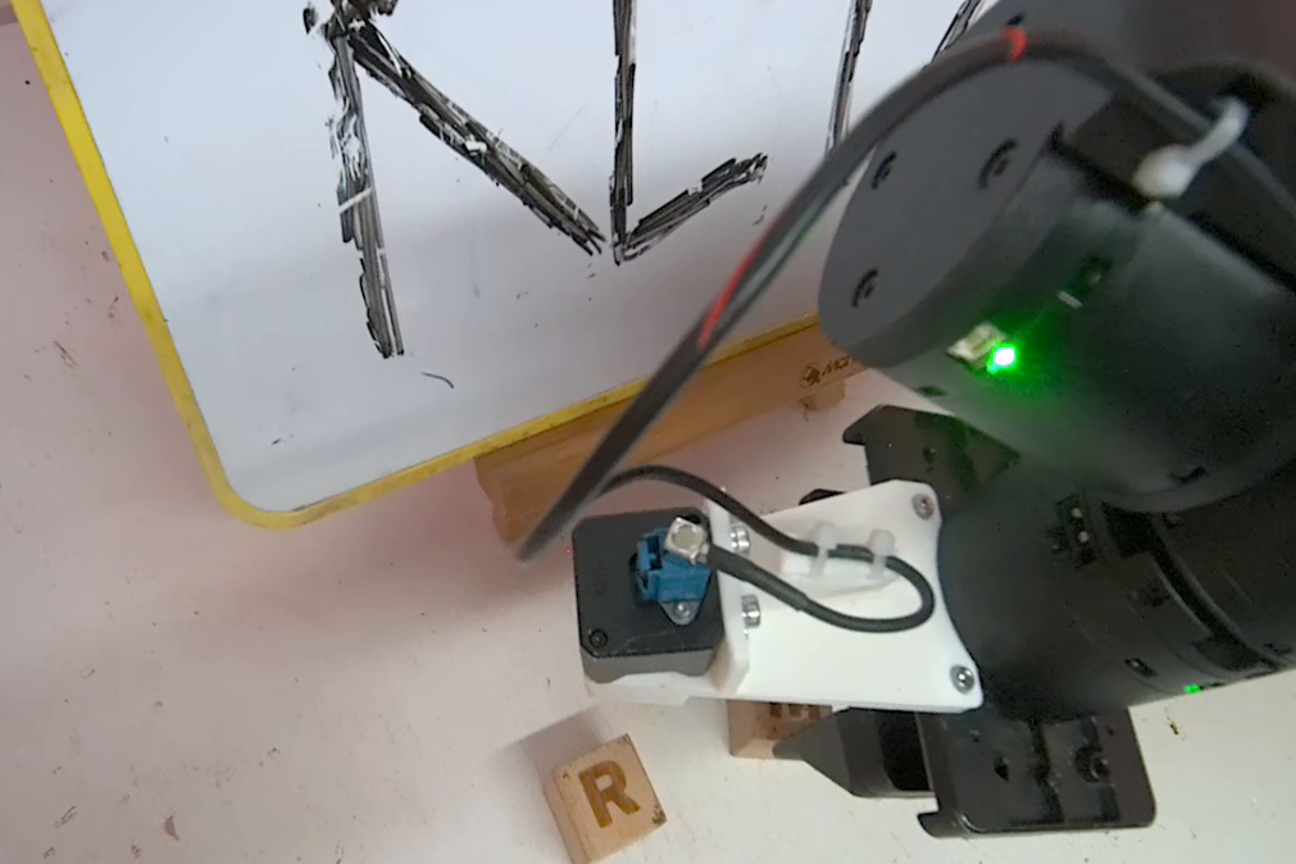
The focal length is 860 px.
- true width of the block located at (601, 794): 3.3 cm
